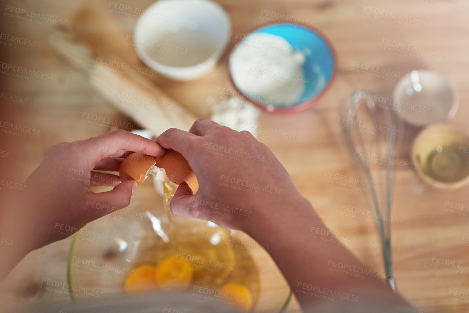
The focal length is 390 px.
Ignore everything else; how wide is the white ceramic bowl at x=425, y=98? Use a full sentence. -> The estimated width of the white ceramic bowl at x=425, y=98 is 87 millimetres.
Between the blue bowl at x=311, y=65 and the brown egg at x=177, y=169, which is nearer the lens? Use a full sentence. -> Between the brown egg at x=177, y=169 and the blue bowl at x=311, y=65, the one that comes first in depth is the brown egg.
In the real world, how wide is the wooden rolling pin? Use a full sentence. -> The breadth of the wooden rolling pin is about 60 millimetres.
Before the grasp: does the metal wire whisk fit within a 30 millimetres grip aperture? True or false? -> False.
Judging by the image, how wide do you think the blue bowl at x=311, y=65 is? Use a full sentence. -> Side to side, the width of the blue bowl at x=311, y=65 is about 140 millimetres.
